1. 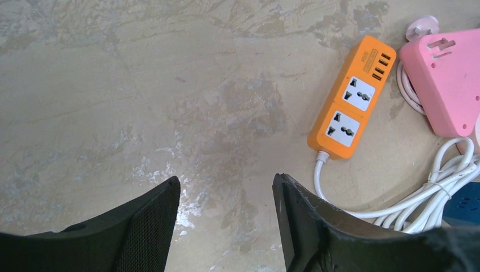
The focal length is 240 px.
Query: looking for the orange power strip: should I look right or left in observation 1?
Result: right
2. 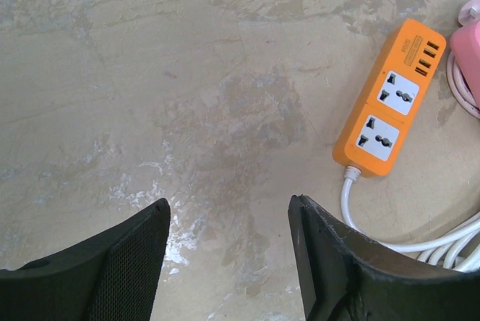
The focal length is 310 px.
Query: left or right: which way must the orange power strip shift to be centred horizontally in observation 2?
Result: left
